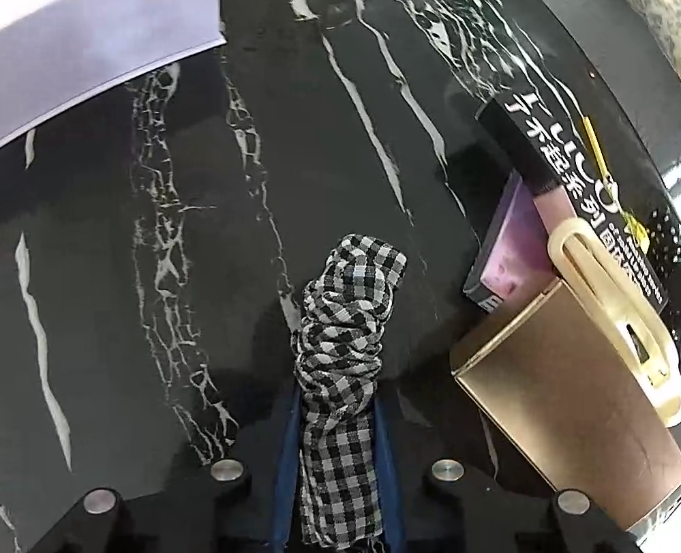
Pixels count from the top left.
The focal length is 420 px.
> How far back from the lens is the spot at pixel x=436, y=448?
8.7 centimetres
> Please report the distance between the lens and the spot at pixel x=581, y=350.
10.9 centimetres
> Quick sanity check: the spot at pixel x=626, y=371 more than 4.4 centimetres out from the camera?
yes
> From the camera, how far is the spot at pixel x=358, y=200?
16.5 centimetres
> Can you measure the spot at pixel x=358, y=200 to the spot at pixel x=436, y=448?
10.5 centimetres
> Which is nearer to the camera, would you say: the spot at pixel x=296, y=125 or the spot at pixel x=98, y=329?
the spot at pixel x=98, y=329
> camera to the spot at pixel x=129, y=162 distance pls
15.0 centimetres
